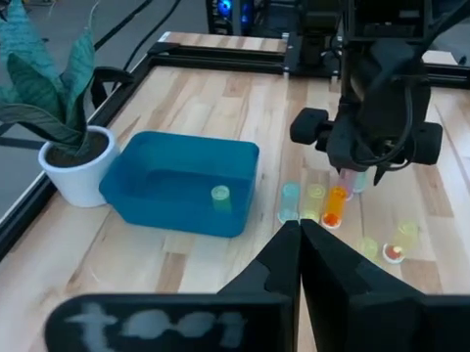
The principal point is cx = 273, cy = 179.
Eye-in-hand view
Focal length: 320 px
(1) Quick one: the green plant relative to the gripper fingertips, in cm, axes x right, y down, z forward?
Solution: (-25.2, -9.0, 19.4)
